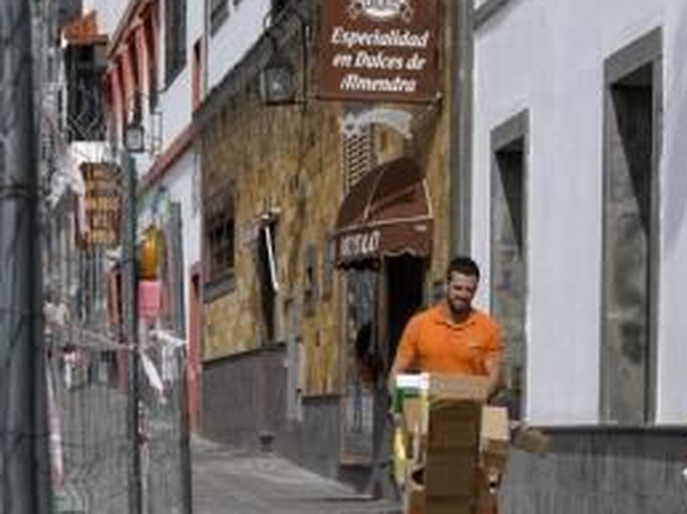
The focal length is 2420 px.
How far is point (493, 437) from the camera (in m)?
12.141
